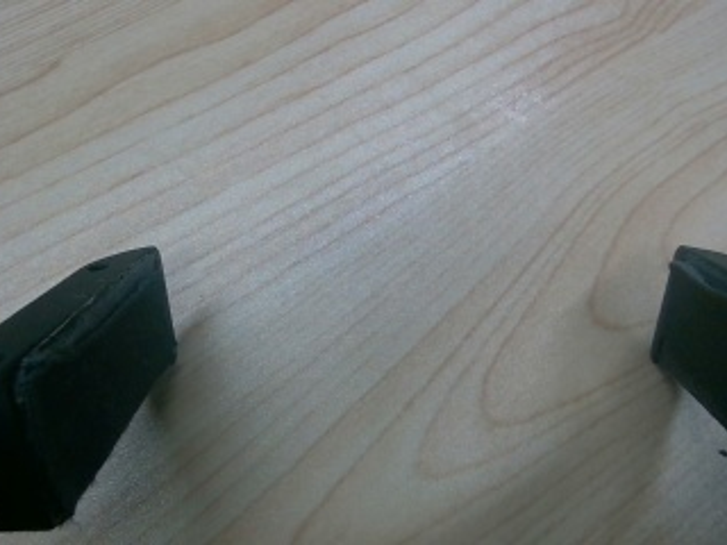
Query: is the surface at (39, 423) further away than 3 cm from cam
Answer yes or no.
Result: yes
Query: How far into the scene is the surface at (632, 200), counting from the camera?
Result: 11.0 cm
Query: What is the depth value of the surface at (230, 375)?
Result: 9.8 cm
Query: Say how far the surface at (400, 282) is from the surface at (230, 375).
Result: 3.9 cm
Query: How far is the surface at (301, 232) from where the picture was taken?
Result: 10.9 cm
